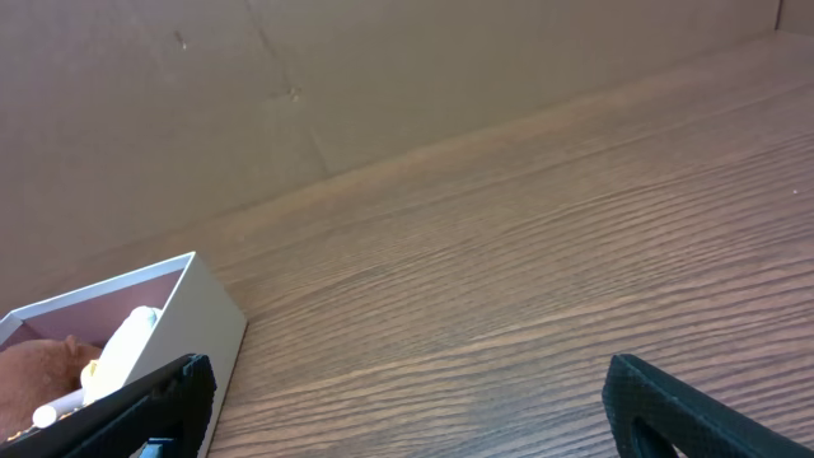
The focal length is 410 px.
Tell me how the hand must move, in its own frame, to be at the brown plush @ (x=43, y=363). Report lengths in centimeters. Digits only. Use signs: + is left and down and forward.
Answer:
(29.2, 16.6, 18.1)
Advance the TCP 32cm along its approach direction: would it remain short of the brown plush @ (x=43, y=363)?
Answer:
No.
